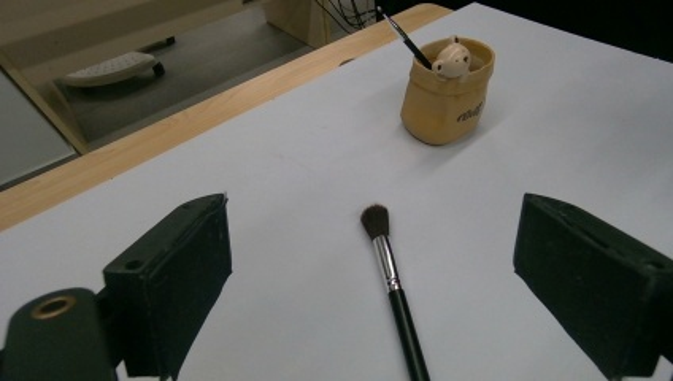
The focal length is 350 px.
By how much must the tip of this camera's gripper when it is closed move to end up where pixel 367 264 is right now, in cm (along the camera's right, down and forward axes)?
(1.4, 5.1, 15.8)

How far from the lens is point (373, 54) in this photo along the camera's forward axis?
486 millimetres

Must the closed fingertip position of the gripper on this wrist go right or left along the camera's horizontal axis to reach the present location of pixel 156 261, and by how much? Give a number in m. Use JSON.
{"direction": "left", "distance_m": 0.043}

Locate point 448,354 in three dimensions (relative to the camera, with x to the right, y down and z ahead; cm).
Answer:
(7.3, 10.7, 22.4)

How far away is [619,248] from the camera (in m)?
0.066

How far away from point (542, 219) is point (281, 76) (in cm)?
47.4

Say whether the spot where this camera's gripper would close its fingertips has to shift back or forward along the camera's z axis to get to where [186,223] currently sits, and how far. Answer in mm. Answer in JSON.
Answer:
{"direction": "back", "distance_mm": 36}

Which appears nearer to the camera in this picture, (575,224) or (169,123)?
(575,224)

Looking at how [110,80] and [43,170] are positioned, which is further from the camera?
[110,80]

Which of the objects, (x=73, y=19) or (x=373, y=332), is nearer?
(x=373, y=332)

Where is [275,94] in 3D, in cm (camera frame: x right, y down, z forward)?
(-8.6, -13.3, 47.7)

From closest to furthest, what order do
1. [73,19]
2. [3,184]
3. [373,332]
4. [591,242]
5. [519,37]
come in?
[591,242]
[373,332]
[519,37]
[73,19]
[3,184]

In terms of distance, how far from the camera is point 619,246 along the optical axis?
0.066 meters

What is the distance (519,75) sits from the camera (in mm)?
423

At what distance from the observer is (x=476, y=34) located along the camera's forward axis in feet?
1.646

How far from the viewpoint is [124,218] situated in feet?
1.061

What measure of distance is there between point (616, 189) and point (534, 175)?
66 millimetres

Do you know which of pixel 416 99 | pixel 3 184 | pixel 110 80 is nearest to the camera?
pixel 416 99

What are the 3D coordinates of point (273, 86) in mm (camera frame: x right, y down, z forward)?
(-90, -148, 490)

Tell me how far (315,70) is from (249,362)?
0.404 meters

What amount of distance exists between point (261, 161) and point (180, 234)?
0.965 ft

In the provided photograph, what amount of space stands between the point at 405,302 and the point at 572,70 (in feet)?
1.241

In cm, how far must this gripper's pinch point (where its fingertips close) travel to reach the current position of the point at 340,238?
18.0

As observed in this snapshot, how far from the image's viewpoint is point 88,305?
0.059 m

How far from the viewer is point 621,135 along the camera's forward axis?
341mm

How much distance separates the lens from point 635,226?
0.274 metres

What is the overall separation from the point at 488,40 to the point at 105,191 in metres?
0.519
